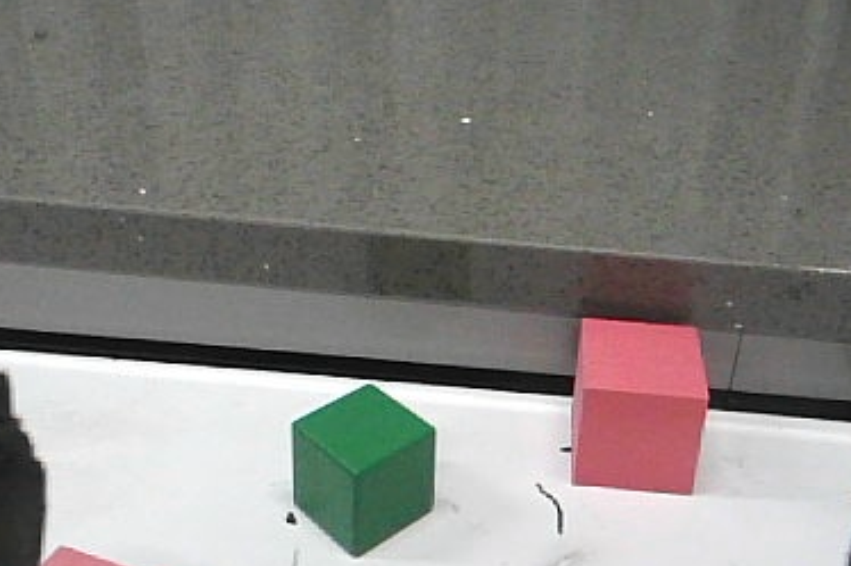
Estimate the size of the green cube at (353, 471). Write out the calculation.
Actual size ≈ 7.1 cm
Edges: (299, 506), (426, 426)
Size in the image = √((426 - 299)² + (506 - 426)²) = 150 px
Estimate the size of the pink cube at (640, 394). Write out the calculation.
Actual size ≈ 8.1 cm
Edges: (633, 487), (646, 323)
Size in the image = √((646 - 633)² + (487 - 323)²) = 165 px
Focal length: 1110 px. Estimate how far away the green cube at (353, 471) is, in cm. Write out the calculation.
Depth = focal length × actual size / size in the image = 1110 × 7.1 / 150 = 52.5 cm
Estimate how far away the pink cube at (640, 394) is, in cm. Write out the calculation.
Depth = focal length × actual size / size in the image = 1110 × 8.1 / 165 = 54.5 cm
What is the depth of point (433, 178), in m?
0.635
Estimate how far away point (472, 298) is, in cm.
59.5
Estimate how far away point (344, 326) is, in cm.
61.4
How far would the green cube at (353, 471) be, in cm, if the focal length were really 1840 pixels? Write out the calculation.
Depth = focal length × actual size / size in the image = 1840 × 7.1 / 150 = 87.1 cm
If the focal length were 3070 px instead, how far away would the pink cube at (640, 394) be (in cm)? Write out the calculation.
Depth = focal length × actual size / size in the image = 3070 × 8.1 / 165 = 150.7 cm
